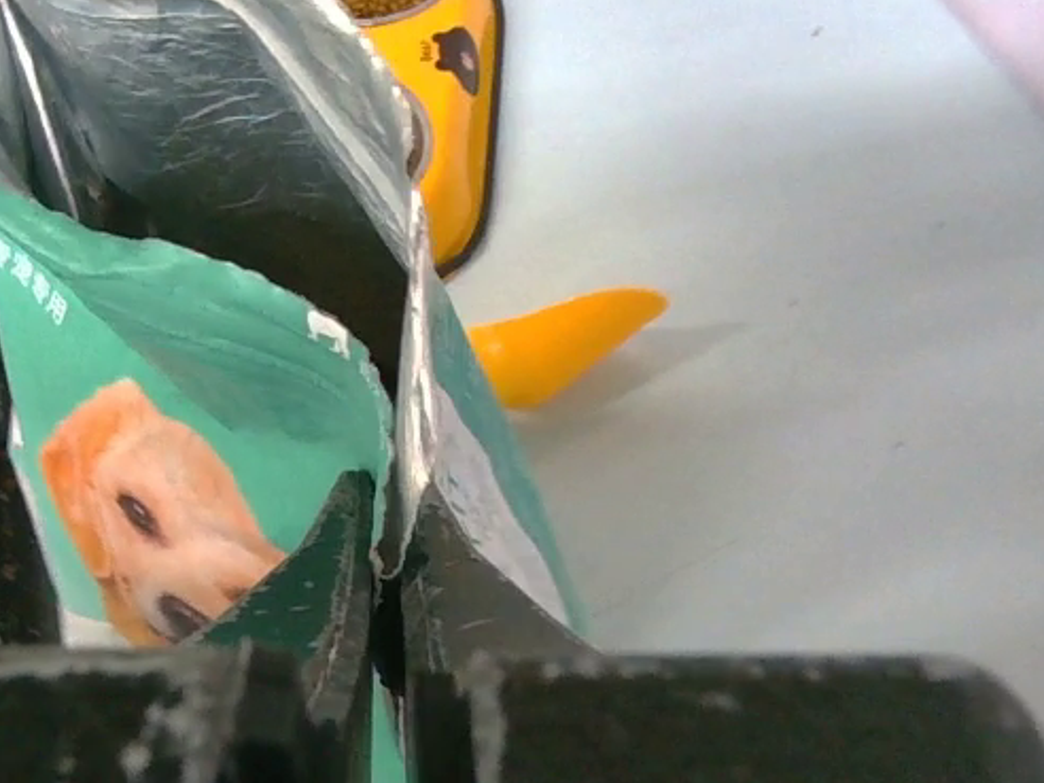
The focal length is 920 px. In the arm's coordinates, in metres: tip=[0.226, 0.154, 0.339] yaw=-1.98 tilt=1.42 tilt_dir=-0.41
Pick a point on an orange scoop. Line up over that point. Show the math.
Orange scoop: pixel (540, 349)
Where the gripper would land: (373, 774)
Error right in the picture ~ 0.085 m
Error up in the picture ~ 0.204 m
Picture right, in the arm's axes = (cos(yaw), sin(yaw)) = (cos(-1.98), sin(-1.98)) = (-0.398, -0.917)
Picture up, in the arm's axes = (-sin(yaw), cos(yaw)) = (0.917, -0.398)
Move = error right * picture right + error up * picture up = 0.085 * (-0.398, -0.917) + 0.204 * (0.917, -0.398) = (0.153, -0.159) m
Target = tip + move = (0.226, 0.154) + (0.153, -0.159) = (0.379, -0.005) m
Length of the move = sqrt(0.153**2 + (-0.159)**2) = 0.221 m
Lined up before moving (within 0.02 m)? 0.221 >= 0.02, so no
